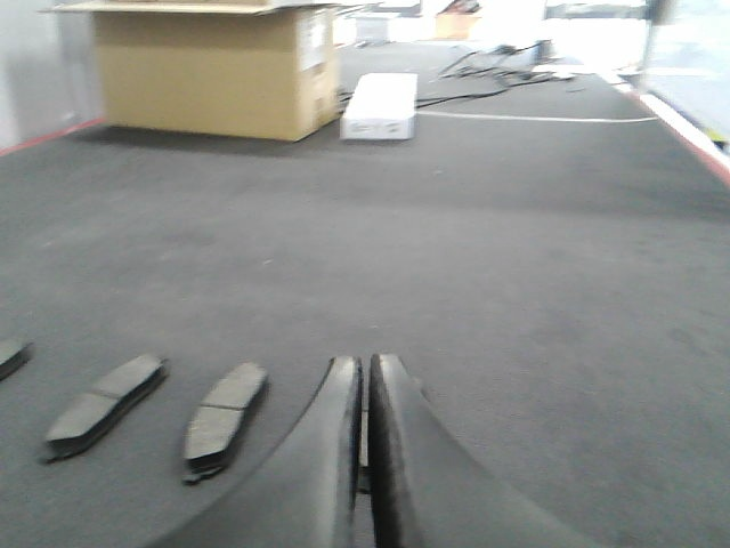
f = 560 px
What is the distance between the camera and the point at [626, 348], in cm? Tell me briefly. The distance from the camera to the point at [626, 348] is 49.2 centimeters.
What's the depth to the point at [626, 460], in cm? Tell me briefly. The point at [626, 460] lies at roughly 37.7 centimeters from the camera.
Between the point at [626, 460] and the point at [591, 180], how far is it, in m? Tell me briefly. The 3D distance between the point at [591, 180] and the point at [626, 460] comes to 0.630 meters.
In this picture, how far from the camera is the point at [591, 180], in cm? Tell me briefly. The distance from the camera to the point at [591, 180] is 91.7 centimeters.
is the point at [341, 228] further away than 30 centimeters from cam Yes.
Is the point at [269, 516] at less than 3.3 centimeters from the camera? No.
